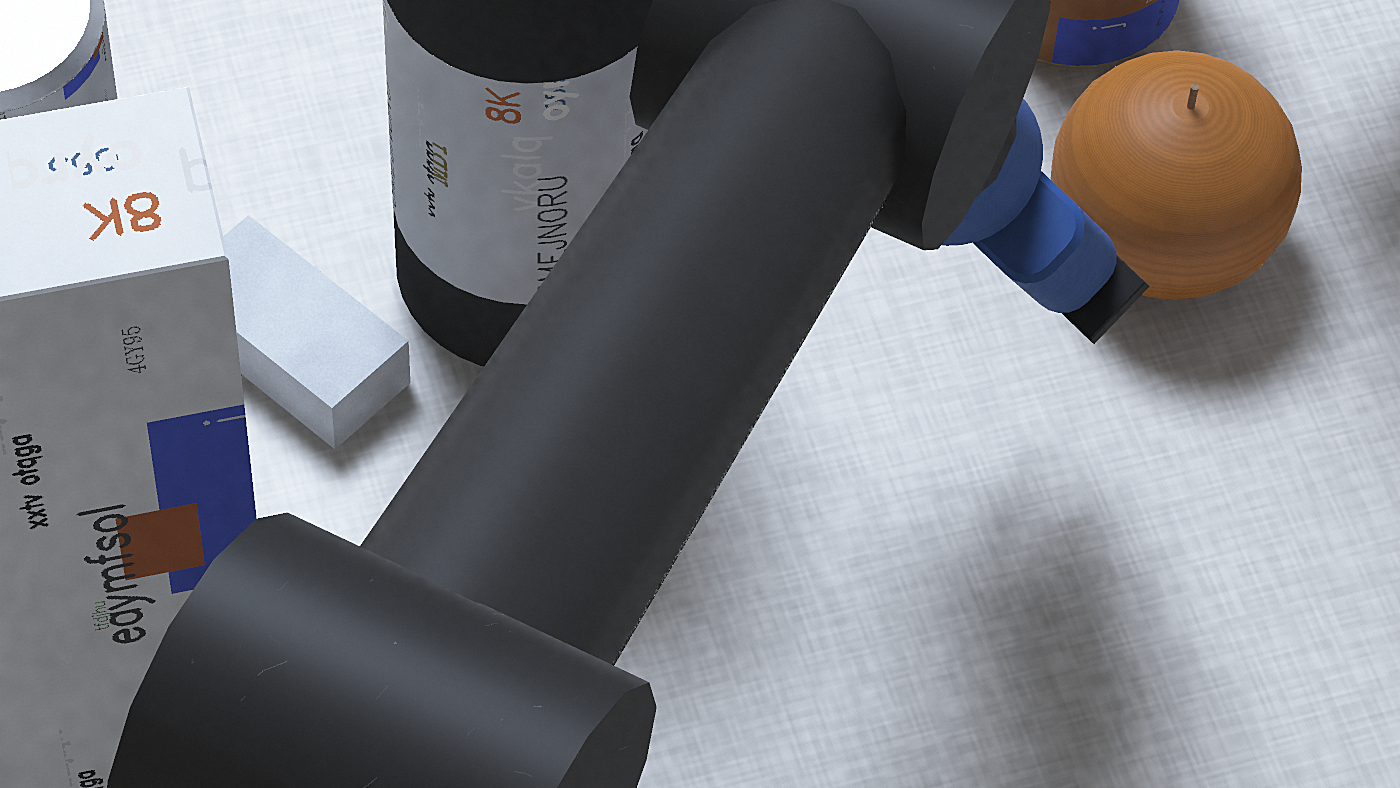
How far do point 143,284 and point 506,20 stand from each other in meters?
0.226

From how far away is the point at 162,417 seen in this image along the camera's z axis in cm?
106.2

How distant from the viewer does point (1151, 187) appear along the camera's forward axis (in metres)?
1.331

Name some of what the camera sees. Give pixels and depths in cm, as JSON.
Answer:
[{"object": "block", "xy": [310, 337], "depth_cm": 133.8}]

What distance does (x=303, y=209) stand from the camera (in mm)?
1395

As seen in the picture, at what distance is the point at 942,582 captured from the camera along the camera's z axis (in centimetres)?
132.6

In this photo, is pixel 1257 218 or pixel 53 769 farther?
pixel 1257 218

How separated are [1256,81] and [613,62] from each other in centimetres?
23.8

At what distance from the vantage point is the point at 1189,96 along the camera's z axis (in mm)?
1332

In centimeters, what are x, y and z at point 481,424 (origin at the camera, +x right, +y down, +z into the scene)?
(-4.7, 0.7, 90.2)

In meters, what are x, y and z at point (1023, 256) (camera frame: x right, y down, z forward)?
(0.091, -0.039, 1.188)

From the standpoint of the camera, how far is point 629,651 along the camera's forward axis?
4.293 ft

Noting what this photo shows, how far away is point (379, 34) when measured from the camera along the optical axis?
1436 millimetres

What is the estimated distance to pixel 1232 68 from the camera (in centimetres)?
135.6

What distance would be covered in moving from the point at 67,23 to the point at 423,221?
0.125 metres

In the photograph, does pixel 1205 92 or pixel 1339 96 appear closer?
pixel 1205 92

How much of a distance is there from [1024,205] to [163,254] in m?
0.282

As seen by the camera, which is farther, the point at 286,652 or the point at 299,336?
the point at 299,336
